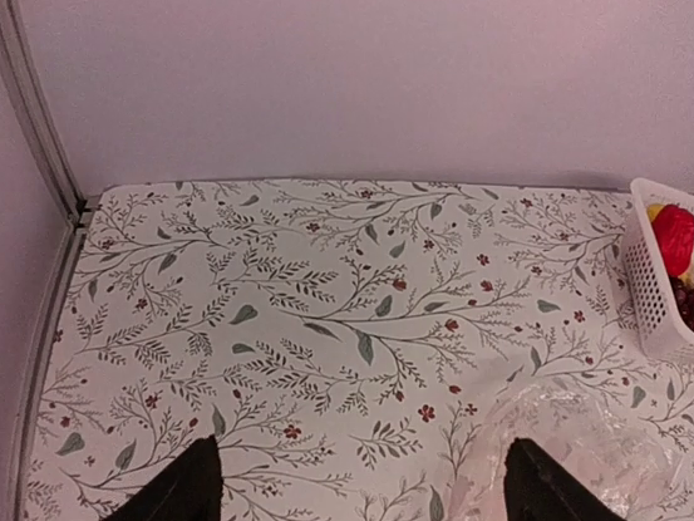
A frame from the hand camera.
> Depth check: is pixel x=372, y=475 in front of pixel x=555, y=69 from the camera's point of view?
yep
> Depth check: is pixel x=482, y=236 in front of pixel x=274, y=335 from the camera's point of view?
nope
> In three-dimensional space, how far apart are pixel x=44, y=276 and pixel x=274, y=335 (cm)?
31.6
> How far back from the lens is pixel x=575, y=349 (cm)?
44.1
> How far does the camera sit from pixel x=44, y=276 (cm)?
45.2
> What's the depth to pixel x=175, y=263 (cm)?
47.0
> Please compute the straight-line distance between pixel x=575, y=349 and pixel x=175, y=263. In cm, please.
47.5
